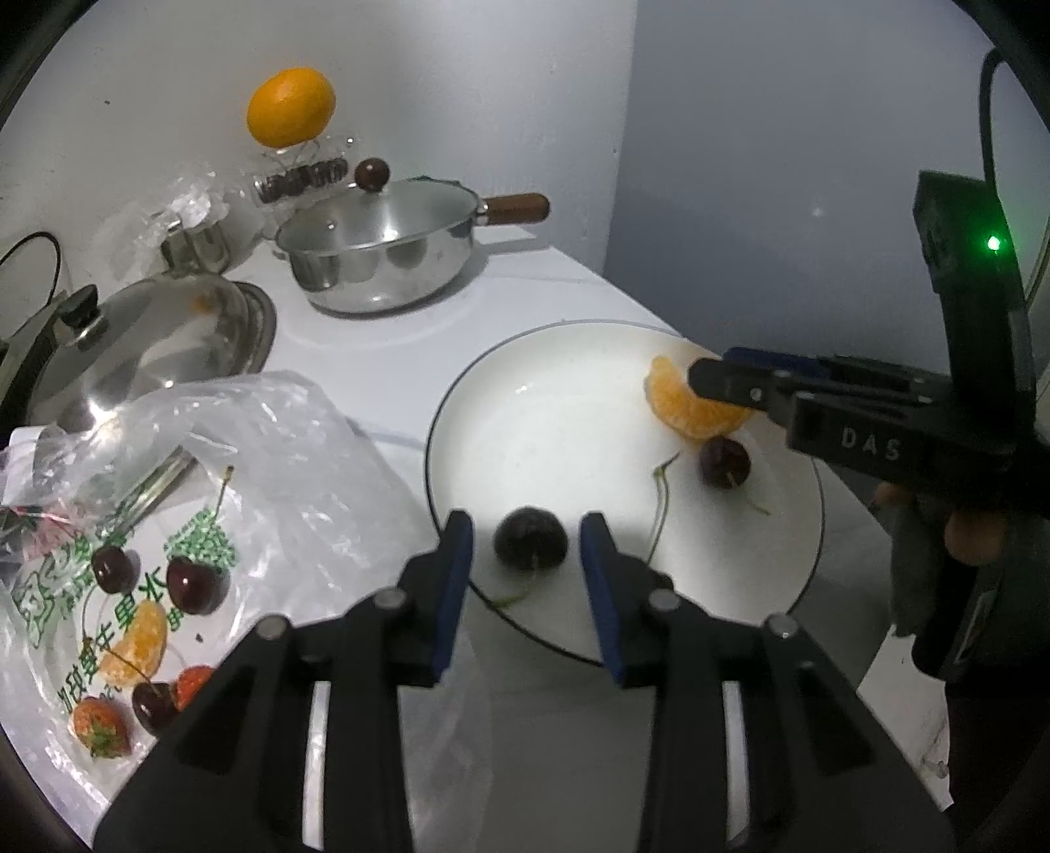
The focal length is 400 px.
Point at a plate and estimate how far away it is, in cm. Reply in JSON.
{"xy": [557, 394], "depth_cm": 21.7}
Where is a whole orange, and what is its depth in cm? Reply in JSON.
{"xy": [290, 116], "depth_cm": 24.3}
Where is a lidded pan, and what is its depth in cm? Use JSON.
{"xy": [381, 263], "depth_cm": 24.2}
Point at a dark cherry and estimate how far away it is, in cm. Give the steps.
Position in the image: (529, 544)
Opposite edges: (494, 552), (564, 528)
Apparent span = sqrt((564 - 494)**2 + (552 - 528)**2) = 74 px
True span ~ 2.7 cm
Depth = focal length * true span / apparent span = 400 * 2.7 / 74 = 14.6 cm
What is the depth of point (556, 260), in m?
0.356
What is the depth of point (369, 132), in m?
0.413
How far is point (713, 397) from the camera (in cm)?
16.6
